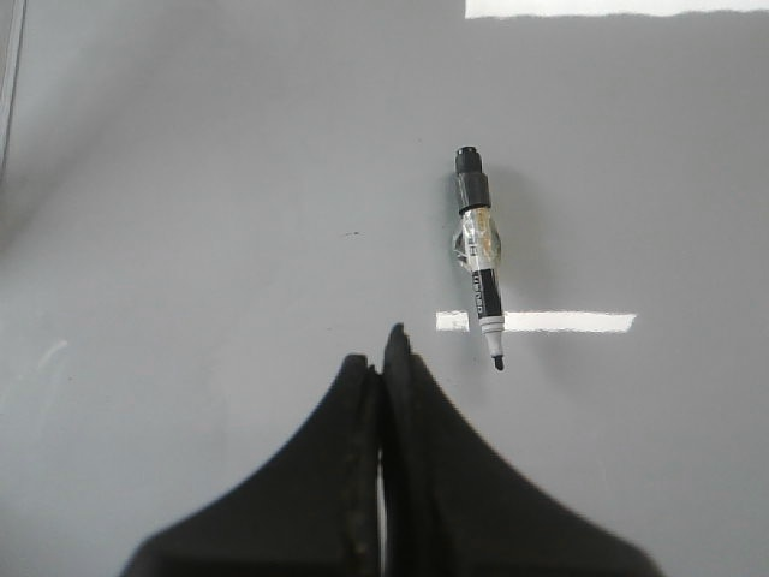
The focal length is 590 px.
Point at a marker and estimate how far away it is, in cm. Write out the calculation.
Position in the image: (476, 239)
Edges: (472, 146), (481, 332)
Span in pixels = sqrt((481 - 472)**2 + (332 - 146)**2) = 186 px
True span ~ 11.5 cm
Distance from the camera = focal length * true span / span in pixels = 590 * 11.5 / 186 = 36.5 cm
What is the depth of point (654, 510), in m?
0.346
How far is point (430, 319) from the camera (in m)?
0.368
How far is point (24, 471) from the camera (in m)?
0.356
